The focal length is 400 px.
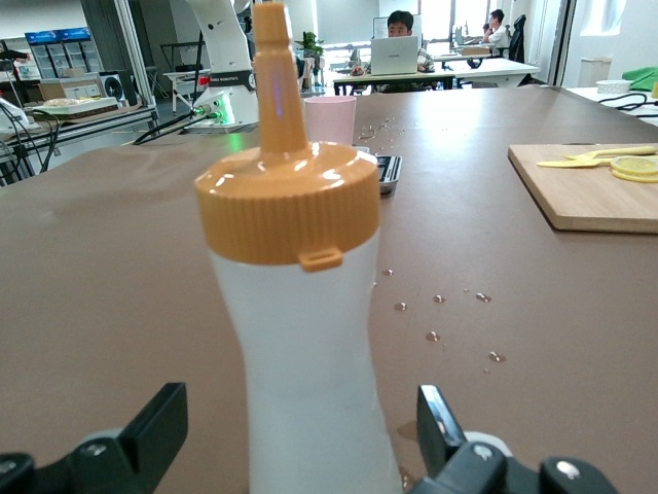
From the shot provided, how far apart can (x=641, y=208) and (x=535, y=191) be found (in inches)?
4.45

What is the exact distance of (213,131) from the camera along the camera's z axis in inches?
43.65

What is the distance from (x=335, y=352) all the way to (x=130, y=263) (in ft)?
1.206

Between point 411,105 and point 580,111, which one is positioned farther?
point 411,105

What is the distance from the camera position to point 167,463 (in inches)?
5.16

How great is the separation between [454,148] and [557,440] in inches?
25.03

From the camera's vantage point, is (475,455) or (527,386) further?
(527,386)

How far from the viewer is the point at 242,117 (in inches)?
44.10

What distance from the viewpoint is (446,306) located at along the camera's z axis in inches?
12.32

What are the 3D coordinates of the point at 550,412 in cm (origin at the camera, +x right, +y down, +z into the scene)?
(12.1, 9.1, 21.9)

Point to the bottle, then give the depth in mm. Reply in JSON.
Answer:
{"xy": [299, 310], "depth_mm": 106}

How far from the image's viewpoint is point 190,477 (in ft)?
0.653

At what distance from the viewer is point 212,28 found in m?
1.007

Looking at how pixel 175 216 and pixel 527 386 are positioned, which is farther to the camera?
pixel 175 216

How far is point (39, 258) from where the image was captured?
1.444ft

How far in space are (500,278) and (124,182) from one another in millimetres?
630

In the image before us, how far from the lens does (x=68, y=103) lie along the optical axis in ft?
5.583

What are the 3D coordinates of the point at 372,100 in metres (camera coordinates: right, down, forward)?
(0.154, -0.555, 1.487)
